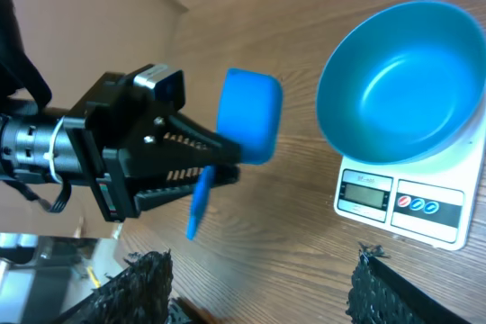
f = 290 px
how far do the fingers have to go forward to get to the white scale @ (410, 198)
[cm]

21.0

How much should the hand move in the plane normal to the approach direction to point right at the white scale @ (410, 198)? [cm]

16.2 right, 10.4 down

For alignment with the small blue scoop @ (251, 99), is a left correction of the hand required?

Yes

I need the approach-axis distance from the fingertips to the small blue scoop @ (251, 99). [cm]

15.7

